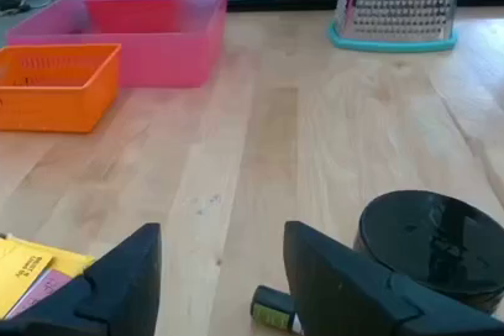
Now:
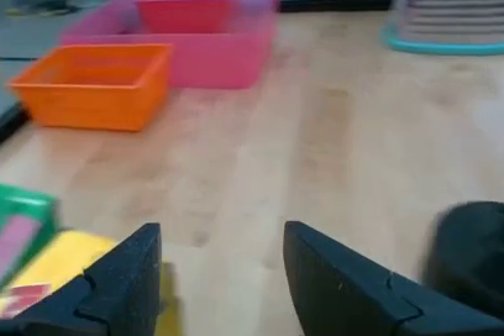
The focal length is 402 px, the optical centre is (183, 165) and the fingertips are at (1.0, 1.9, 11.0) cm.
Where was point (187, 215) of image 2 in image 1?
[138, 215]
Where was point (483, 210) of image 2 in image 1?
[405, 198]
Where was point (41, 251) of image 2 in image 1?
out of view
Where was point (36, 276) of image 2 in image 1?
out of view
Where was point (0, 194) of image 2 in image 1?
out of view
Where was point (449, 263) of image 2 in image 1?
[375, 250]
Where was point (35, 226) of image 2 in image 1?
out of view
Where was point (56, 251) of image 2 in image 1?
out of view
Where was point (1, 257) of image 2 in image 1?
out of view
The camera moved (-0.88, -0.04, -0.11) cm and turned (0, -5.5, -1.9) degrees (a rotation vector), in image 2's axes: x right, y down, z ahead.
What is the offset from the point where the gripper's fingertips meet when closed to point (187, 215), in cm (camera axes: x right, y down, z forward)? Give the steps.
Match in image 1: (138, 215)
Lens distortion: small
Corrected for the turn = (138, 215) rotated by (0, 5.5, 1.9) degrees = (175, 214)
Shift in x = 175 − 187 = -12 px
Pixels from centre = 175 − 183 = -8 px
Depth = (focal length × move right − pixels from centre × move ahead) / shift = (402 × (-0.88) − (-8) × (-0.11)) / (-12) = (-353.76 − 0.88) / (-12) = -354.64 / (-12) = 29.6 cm
Right of the camera = (x − centre x) × depth / focal length = (187 − 183) × 29.6 / 402 = 0.3 cm
Down from the camera = (y − centre y) × depth / focal length = (215 − 165) × 29.6 / 402 = 3.7 cm
Offset = (right, down, depth) − fingertips = (0.3, 3.7, 29.6) − (1.0, 1.9, 11.0) = (-0.7, 1.8, 18.6) cm
Between the fingers? no
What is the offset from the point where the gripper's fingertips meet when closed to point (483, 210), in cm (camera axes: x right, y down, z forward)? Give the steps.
Match in image 1: (405, 198)
Lens distortion: small, but the point shifts too little to triangulate reliably
Estimated depth ≈ 13.9 cm
Right of the camera = (x − centre x) × depth / focal length = (483 − 183) × 13.9 / 402 = 10.4 cm
Down from the camera = (y − centre y) × depth / focal length = (210 − 165) × 13.9 / 402 = 1.6 cm
Offset = (right, down, depth) − fingertips = (10.4, 1.6, 13.9) − (1.0, 1.9, 11.0) = (9.4, -0.3, 2.9) cm
Between the fingers? no
